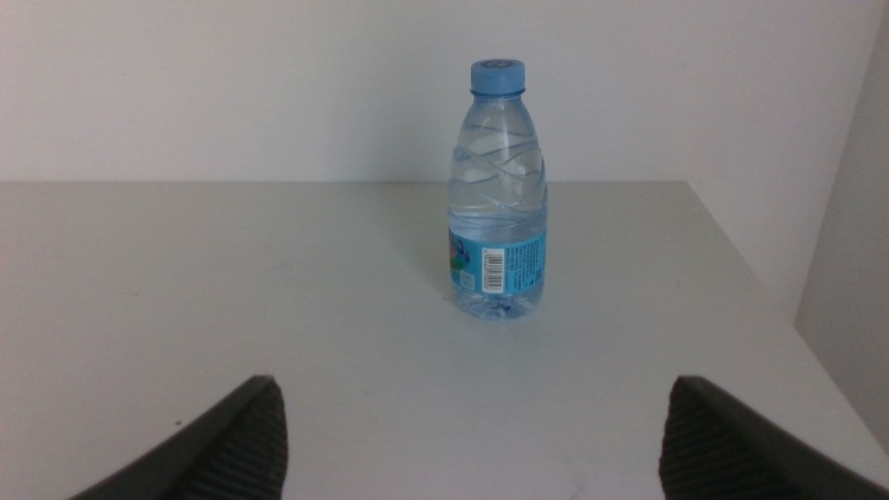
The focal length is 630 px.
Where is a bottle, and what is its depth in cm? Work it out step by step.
Position in the image: (497, 178)
Edges: (497, 60), (497, 318)
Size in the image = 318 - 60 = 258 px
Physical size ~ 16.0 cm
Depth = focal length * physical size / size in the image = 630 * 16.0 / 258 = 39.1 cm
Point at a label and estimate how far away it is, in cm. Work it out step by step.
Position in the image: (495, 270)
Edges: (451, 263), (544, 262)
Size in the image = sqrt((544 - 451)**2 + (263 - 262)**2) = 93 px
Physical size ~ 5.9 cm
Depth = focal length * physical size / size in the image = 630 * 5.9 / 93 = 40.0 cm
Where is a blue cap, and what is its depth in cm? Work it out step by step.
Position in the image: (497, 74)
Edges: (471, 77), (524, 77)
Size in the image = 524 - 471 = 53 px
Physical size ~ 2.9 cm
Depth = focal length * physical size / size in the image = 630 * 2.9 / 53 = 34.5 cm
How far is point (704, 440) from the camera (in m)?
0.101
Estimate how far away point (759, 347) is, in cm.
38.6
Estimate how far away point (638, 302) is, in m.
0.435
